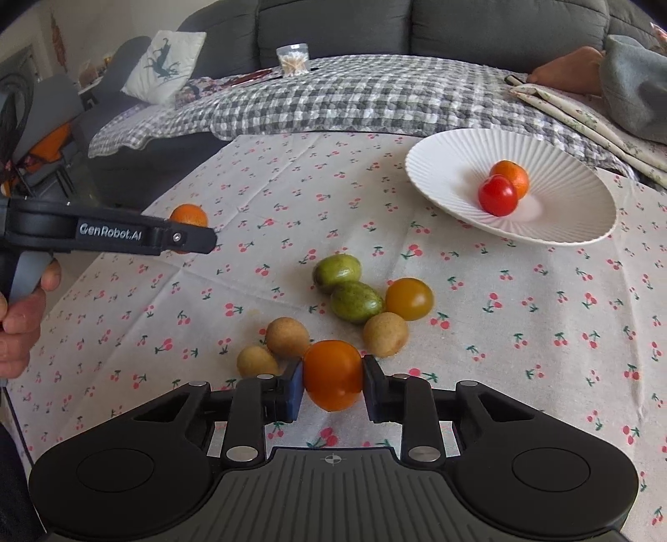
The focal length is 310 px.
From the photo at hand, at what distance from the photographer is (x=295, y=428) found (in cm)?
16.8

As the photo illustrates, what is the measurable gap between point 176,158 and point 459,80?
2.181ft

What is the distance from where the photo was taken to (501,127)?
330mm

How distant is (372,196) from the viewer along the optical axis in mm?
306

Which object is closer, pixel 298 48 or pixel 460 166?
pixel 460 166

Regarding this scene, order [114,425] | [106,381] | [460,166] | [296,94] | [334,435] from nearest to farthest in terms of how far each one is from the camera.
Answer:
1. [114,425]
2. [334,435]
3. [106,381]
4. [460,166]
5. [296,94]

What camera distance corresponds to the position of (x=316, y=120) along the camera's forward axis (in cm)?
44.4

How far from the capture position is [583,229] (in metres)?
0.193

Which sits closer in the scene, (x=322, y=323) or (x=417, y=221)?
(x=322, y=323)

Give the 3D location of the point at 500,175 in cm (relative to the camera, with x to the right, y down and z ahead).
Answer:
(14.7, -10.0, 23.6)

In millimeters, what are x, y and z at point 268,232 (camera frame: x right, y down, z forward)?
(-65, -55, 300)

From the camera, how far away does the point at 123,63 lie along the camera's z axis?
93.7cm

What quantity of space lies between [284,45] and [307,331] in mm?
1095

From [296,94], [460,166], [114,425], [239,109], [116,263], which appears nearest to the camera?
[114,425]

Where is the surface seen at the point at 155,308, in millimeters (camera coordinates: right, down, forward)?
(-167, 19, 256)

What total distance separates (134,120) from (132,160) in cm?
26.1

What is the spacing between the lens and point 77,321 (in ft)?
0.874

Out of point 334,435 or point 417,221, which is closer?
point 334,435

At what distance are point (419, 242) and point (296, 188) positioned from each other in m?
0.170

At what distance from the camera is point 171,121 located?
643 mm

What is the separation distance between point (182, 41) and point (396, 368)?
4.813 ft

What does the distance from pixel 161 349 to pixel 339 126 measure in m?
0.391

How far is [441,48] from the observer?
63.7cm
